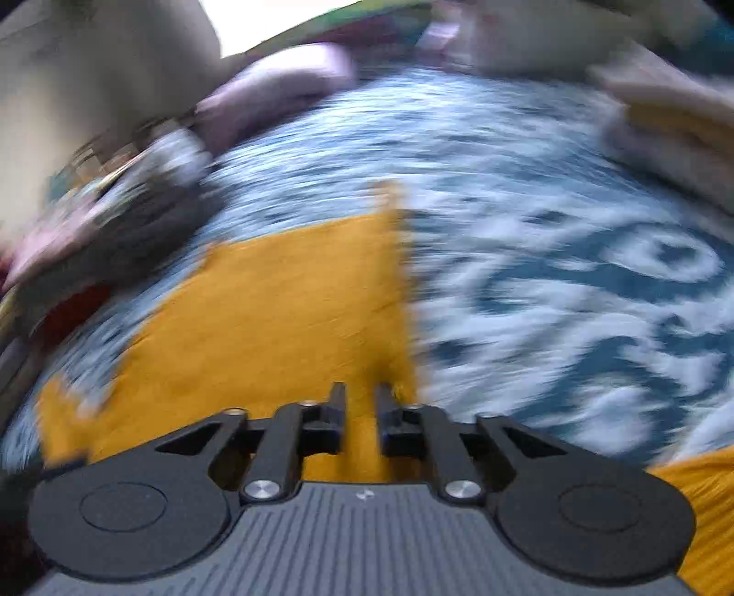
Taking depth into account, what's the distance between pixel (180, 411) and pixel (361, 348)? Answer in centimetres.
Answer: 12
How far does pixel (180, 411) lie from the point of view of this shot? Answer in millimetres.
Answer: 181
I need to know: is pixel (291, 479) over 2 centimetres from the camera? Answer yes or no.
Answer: yes
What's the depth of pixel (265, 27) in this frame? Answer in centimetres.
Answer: 125
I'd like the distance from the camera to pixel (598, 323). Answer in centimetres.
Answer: 13
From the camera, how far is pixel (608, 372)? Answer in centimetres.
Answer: 11
